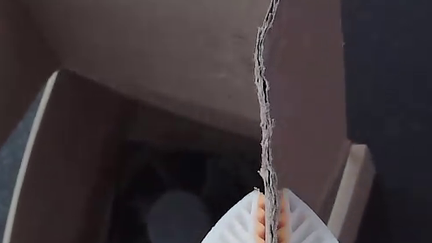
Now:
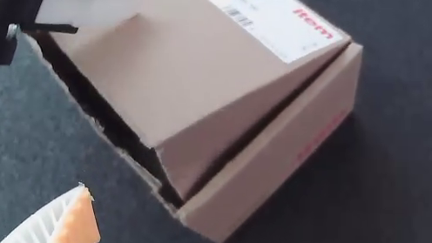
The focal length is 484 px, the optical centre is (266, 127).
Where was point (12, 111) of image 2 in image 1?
hidden
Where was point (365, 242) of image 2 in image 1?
out of view
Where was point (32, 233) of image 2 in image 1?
on the gripper
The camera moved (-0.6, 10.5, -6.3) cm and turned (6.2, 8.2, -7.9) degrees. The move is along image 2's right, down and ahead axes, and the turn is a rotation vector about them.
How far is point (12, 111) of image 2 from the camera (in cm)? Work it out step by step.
Same point in image 1: hidden, so can't triangulate
Depth by eye ≈ 35.0 cm
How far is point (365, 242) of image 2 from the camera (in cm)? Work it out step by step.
Same point in image 1: out of view, so can't triangulate
Depth by eye ≈ 28.8 cm
